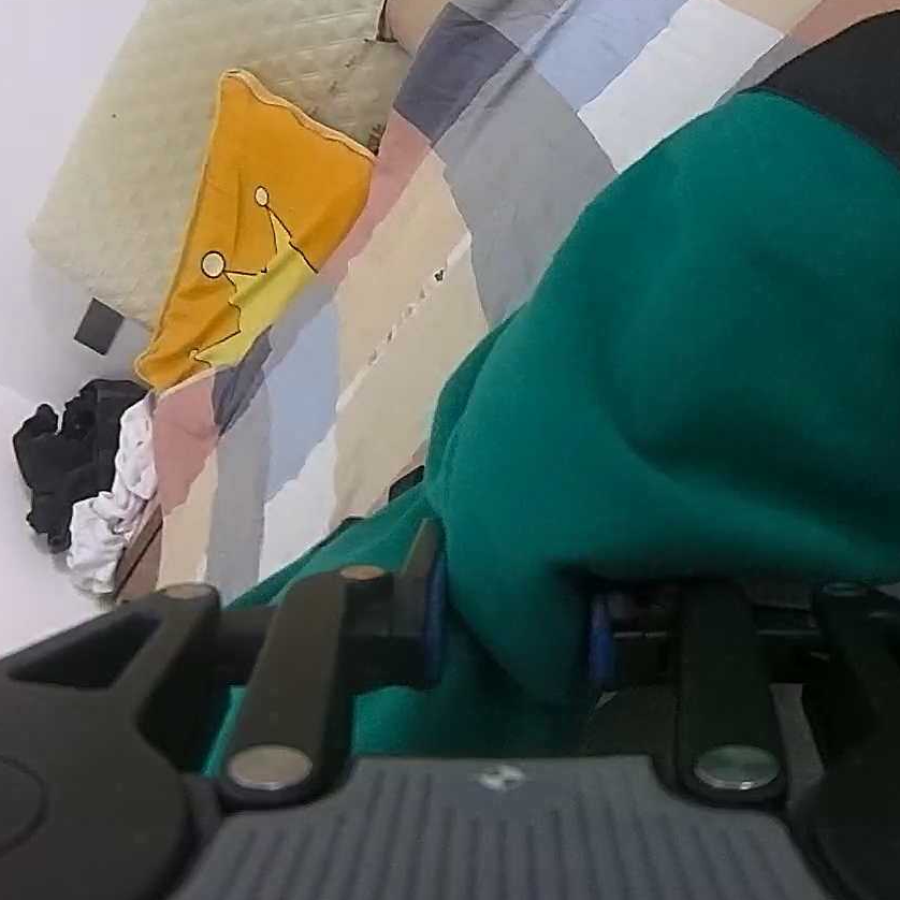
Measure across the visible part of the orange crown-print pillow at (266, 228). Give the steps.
True span ~ 43.3 cm
Edges: (227, 365), (301, 110)
Span in pixels = sqrt((301 - 227)**2 + (365 - 110)**2) = 266 px
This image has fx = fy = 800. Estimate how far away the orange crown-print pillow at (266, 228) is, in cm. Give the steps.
Distance from the camera = focal length * true span / span in pixels = 800 * 43.3 / 266 = 130.2 cm
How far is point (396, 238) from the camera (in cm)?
95.9
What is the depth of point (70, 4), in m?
1.21
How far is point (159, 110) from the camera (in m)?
1.29
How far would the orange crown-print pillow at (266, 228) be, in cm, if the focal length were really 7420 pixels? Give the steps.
Distance from the camera = focal length * true span / span in pixels = 7420 * 43.3 / 266 = 1207.8 cm
